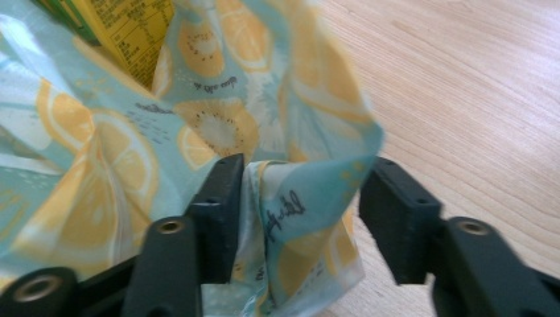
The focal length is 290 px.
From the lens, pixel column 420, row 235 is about 7.1 cm away.
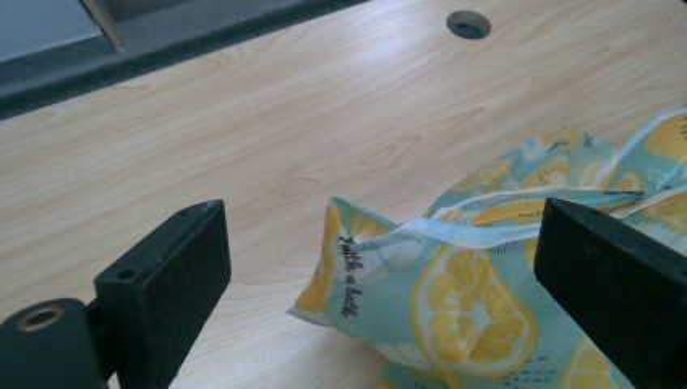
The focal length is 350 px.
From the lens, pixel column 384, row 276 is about 13.8 cm away.
